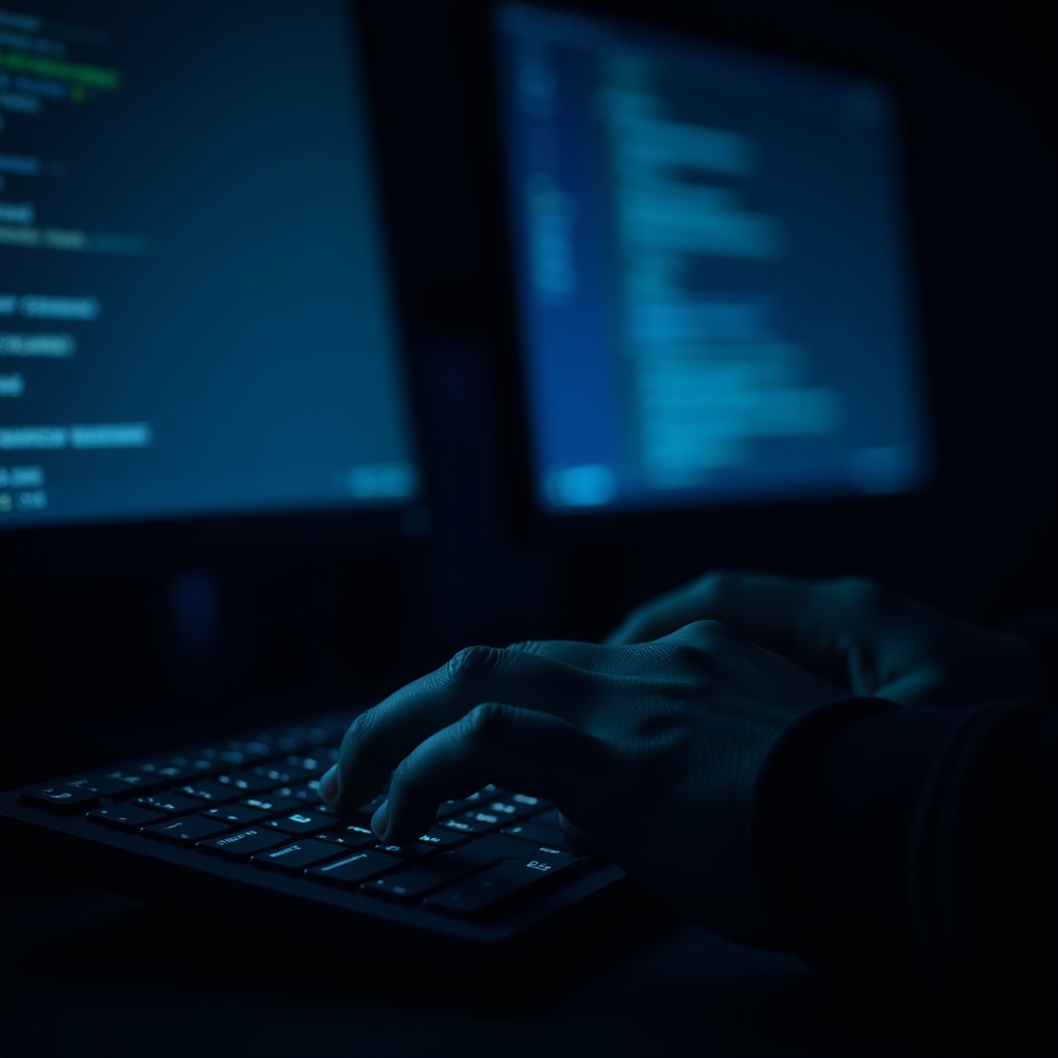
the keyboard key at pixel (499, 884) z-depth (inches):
14
